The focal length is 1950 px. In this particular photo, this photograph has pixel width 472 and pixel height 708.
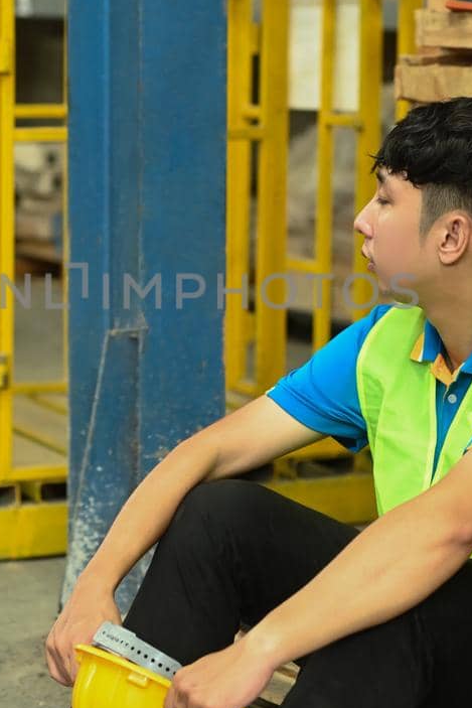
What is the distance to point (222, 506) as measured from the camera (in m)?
3.07

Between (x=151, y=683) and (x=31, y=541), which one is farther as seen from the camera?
(x=31, y=541)

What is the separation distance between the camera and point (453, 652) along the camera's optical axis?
9.26 feet

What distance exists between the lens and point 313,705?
8.94ft

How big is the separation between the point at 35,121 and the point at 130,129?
19.1 feet

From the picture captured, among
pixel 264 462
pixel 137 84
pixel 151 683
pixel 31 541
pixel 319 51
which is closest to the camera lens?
pixel 151 683

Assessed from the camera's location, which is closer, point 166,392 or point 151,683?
point 151,683

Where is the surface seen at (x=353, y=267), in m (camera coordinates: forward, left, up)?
(6.58, -0.40, 0.29)

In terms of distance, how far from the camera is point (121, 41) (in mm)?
4224

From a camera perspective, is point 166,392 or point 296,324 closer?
point 166,392

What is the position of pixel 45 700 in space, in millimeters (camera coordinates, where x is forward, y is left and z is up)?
(3973, 387, -703)

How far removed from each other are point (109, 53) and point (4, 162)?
671 mm

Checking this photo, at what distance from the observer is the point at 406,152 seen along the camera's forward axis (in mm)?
2976

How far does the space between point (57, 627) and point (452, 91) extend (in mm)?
1390

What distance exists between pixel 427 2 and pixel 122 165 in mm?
787

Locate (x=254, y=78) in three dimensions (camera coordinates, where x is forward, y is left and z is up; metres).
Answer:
(9.17, -0.09, 1.30)

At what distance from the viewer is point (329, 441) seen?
5.28 metres

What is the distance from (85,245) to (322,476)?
4.09ft

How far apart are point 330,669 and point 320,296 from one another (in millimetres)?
2970

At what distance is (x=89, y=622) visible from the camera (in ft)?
9.94

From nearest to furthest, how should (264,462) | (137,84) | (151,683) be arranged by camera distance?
1. (151,683)
2. (264,462)
3. (137,84)

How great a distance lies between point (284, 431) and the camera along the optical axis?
10.7 feet

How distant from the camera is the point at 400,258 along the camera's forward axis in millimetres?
2987
